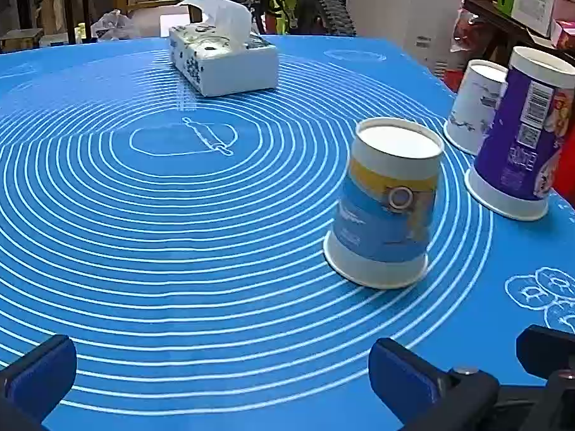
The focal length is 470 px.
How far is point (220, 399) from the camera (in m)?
0.22
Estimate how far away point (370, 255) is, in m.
0.26
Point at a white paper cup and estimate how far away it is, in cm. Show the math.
Location: (377, 239)
Edge pixels: (370, 287), (395, 118)
Size in pixels = sqrt((395 - 370)^2 + (287 - 118)^2) = 171 px
Real size: about 10.0 cm
Distance from the camera = focal length * real size / size in pixels = 470 * 10.0 / 171 = 27.5 cm
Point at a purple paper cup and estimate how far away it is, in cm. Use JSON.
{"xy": [510, 177], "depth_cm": 31.5}
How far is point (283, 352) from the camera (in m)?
0.24
